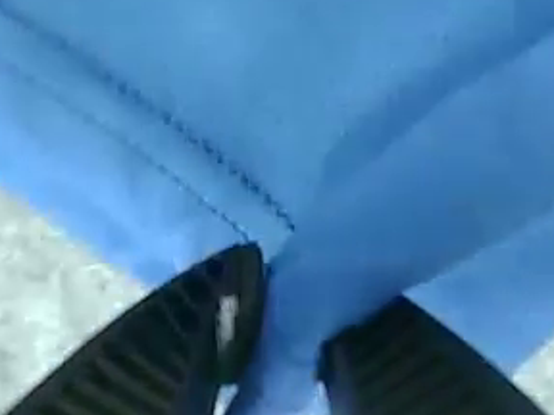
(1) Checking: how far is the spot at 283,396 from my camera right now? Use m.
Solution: approx. 0.127 m
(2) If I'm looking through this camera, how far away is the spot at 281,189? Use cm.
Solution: approx. 13.1 cm
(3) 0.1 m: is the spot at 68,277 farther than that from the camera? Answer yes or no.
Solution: yes
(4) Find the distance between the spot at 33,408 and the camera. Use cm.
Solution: approx. 9.9 cm
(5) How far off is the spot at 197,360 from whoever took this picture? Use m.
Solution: approx. 0.109 m
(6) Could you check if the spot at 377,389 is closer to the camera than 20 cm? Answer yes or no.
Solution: yes
